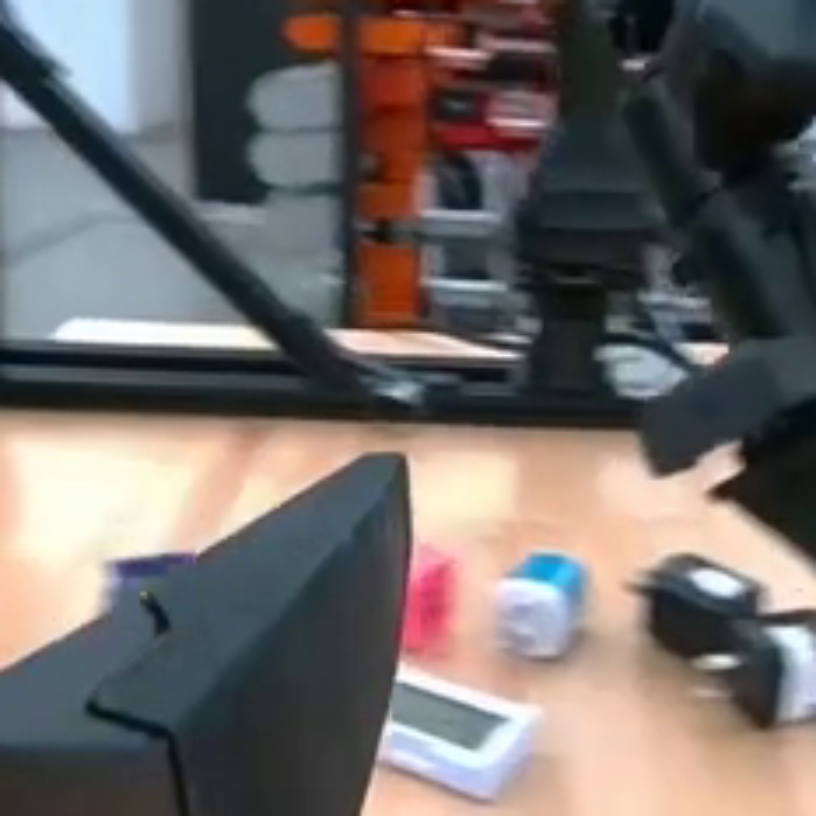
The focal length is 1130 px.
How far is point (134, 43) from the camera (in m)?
4.699
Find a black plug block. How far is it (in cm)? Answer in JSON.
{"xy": [705, 597], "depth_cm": 43.8}
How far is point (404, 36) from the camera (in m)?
2.551
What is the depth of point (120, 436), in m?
0.636
